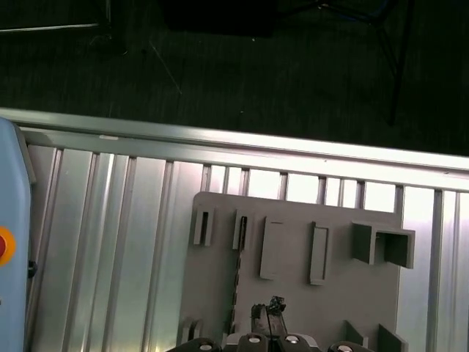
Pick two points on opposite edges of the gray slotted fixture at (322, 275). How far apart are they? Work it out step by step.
Real size ≈ 21.1 cm
Endpoints: (185, 266), (398, 281)
Size in pixels = √((398 - 185)² + (281 - 266)²) = 214 px
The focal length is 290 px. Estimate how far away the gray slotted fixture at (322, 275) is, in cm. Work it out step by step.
Distance = focal length · real size / size in pixels = 290 · 21.1 / 214 = 28.6 cm
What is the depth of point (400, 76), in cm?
101.4
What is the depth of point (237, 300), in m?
0.284
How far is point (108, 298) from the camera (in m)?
0.291
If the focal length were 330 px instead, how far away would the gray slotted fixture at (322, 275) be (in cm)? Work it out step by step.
Distance = focal length · real size / size in pixels = 330 · 21.1 / 214 = 32.5 cm
